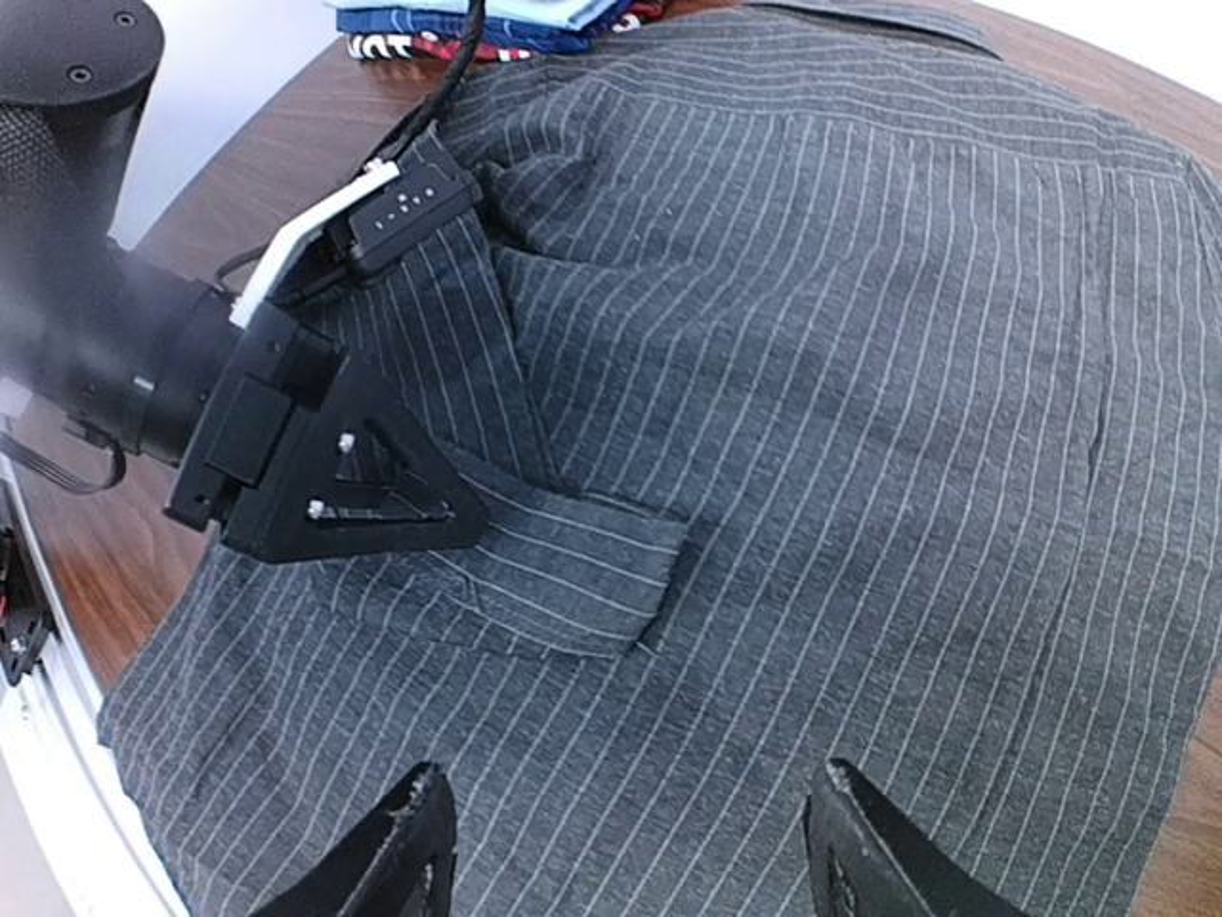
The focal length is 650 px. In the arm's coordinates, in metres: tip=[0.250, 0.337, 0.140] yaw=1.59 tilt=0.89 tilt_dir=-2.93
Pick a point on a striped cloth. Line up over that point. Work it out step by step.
Striped cloth: at (812, 358)
Spot straight below the gripper: (716, 771)
Offset right in the image ≈ 0.049 m
Offset up in the image ≈ 0.146 m
Image right, in the arm's axes = (cos(yaw), sin(yaw)) = (cos(1.59), sin(1.59)) = (-0.019, 1.000)
Image up, in the arm's axes = (-sin(yaw), cos(yaw)) = (-1.000, -0.019)
Move = offset right × image right + offset up × image up = 0.049 × (-0.019, 1.000) + 0.146 × (-1.000, -0.019) = (-0.147, 0.046) m
Goal = tip + move = (0.250, 0.337) + (-0.147, 0.046) = (0.103, 0.383) m
Length of the move = √((-0.147)² + 0.046²) = 0.154 m
Already lined up (within 0.02 m)? 0.154 ≥ 0.02, so no
